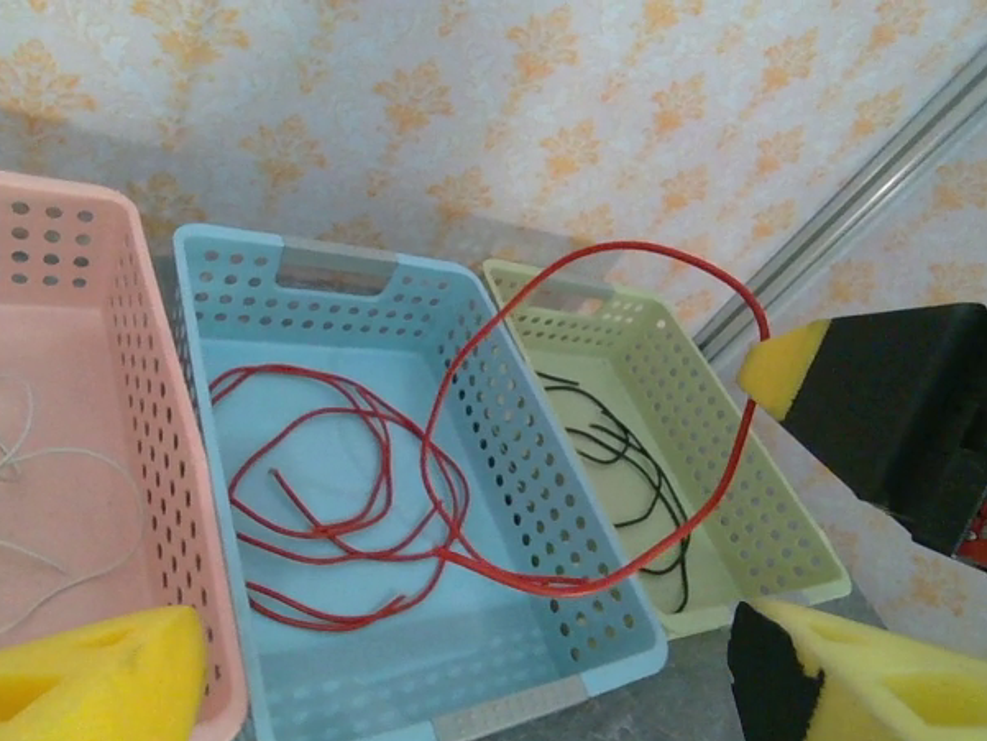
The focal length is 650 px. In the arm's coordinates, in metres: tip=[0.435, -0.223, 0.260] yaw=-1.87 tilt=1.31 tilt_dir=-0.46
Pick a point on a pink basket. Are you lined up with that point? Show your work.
Pink basket: at (50, 303)
Going straight down, the gripper lands: below the picture
Error right in the picture ≈ -0.152 m
Error up in the picture ≈ 0.266 m
Picture right, in the arm's axes = (cos(yaw), sin(yaw)) = (cos(-1.87), sin(-1.87)) = (-0.295, -0.956)
Picture up, in the arm's axes = (-sin(yaw), cos(yaw)) = (0.956, -0.295)
Move = error right × picture right + error up × picture up = -0.152 × (-0.295, -0.956) + 0.266 × (0.956, -0.295) = (0.299, 0.067) m
Target = tip + move = (0.435, -0.223) + (0.299, 0.067) = (0.734, -0.156) m
Distance to move = √(0.299² + 0.067²) = 0.306 m
Lined up (within 0.02 m)? 0.306 ≥ 0.02, so no
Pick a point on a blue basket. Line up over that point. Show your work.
Blue basket: at (485, 658)
Going straight down, the gripper lands: below the picture
Error right in the picture ≈ 0.141 m
Error up in the picture ≈ 0.121 m
Picture right, in the arm's axes = (cos(yaw), sin(yaw)) = (cos(-1.87), sin(-1.87)) = (-0.295, -0.956)
Picture up, in the arm's axes = (-sin(yaw), cos(yaw)) = (0.956, -0.295)
Move = error right × picture right + error up × picture up = 0.141 × (-0.295, -0.956) + 0.121 × (0.956, -0.295) = (0.074, -0.170) m
Target = tip + move = (0.435, -0.223) + (0.074, -0.170) = (0.509, -0.393) m
Distance to move = √(0.074² + (-0.170)²) = 0.185 m
Lined up already (within 0.02 m)? 0.185 ≥ 0.02, so no
